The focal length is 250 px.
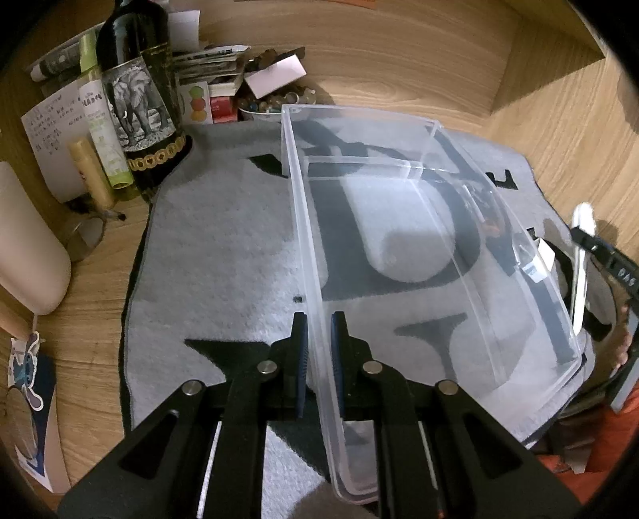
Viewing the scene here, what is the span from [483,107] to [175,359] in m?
0.658

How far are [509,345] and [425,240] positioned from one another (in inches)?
5.01

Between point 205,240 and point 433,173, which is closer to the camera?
point 205,240

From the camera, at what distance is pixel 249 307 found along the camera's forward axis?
16.1 centimetres

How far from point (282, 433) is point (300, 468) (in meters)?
0.026

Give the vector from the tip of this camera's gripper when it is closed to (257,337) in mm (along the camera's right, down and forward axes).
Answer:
(-39, 16, 20)

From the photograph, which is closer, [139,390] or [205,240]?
[139,390]

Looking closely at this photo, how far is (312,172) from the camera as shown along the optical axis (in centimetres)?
24.4

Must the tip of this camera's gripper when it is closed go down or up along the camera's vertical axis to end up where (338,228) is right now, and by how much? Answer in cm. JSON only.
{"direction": "up", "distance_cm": 6.0}

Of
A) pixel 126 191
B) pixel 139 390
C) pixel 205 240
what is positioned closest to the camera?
pixel 139 390

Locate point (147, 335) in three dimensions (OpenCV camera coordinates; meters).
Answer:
(-0.123, 0.055, 0.138)

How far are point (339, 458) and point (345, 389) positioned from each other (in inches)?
1.13

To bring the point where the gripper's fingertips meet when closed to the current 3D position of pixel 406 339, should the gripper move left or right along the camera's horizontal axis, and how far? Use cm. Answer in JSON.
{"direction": "right", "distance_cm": 6.1}

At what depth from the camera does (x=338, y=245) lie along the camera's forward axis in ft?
0.651

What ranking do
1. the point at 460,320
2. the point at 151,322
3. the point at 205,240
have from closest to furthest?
the point at 151,322
the point at 460,320
the point at 205,240

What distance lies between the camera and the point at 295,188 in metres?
0.131

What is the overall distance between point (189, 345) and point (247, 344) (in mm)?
41

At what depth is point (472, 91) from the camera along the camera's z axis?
34.6 centimetres

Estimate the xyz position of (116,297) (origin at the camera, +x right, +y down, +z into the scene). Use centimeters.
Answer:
(-17.8, 3.4, 16.0)

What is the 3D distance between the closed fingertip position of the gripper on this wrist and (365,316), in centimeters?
4.9

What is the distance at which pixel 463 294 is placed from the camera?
18.3cm

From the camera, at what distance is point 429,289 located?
7.18 inches

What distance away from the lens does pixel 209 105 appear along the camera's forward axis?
0.222m

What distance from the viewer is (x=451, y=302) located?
17.7cm

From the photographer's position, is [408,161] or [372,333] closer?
[372,333]

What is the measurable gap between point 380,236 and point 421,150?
122 millimetres

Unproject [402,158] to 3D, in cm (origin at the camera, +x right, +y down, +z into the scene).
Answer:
(9.3, -11.2, 24.6)
